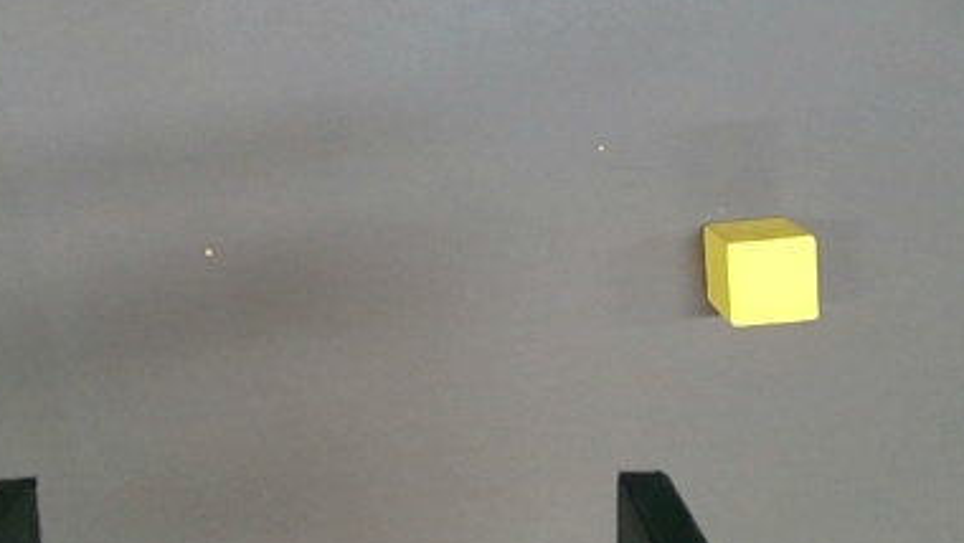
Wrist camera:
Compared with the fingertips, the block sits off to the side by 22.1 cm to the right.
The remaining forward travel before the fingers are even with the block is 37.9 cm.
